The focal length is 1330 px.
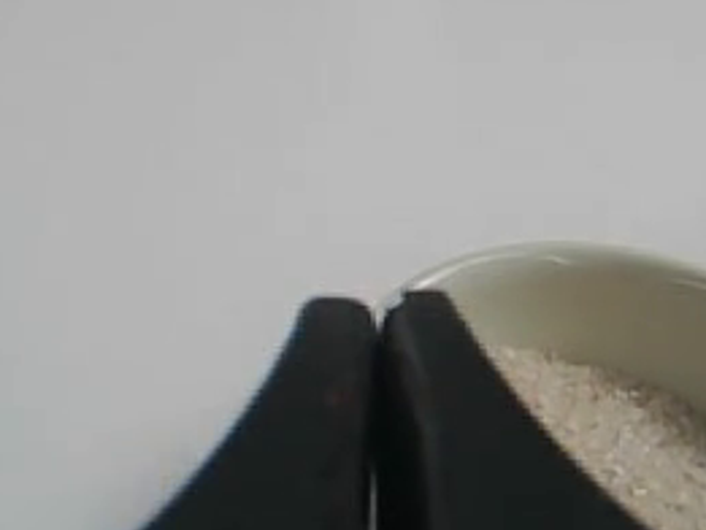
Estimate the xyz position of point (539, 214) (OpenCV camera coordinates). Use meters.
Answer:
(0.064, -0.017, 0.458)

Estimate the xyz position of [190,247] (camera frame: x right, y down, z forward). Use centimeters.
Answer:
(-5.3, -0.6, 44.1)

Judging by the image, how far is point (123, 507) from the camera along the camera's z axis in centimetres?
36.0

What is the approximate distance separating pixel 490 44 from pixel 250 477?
480mm

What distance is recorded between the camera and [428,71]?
531mm

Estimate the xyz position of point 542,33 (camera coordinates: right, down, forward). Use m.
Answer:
(0.081, -0.098, 0.557)

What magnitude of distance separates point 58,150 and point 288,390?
1.315 ft

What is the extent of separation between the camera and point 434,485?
88 millimetres

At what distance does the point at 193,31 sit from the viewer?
549 mm

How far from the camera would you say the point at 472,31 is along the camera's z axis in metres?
0.558

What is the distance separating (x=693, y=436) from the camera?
356 mm

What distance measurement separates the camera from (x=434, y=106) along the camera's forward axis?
1.680ft

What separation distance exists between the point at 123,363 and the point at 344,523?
32.4 cm

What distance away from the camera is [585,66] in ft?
1.770

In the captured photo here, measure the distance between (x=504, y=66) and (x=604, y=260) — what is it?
0.188 metres

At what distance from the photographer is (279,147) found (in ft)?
1.592

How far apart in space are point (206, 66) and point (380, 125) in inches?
3.16

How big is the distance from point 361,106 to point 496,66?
0.065m
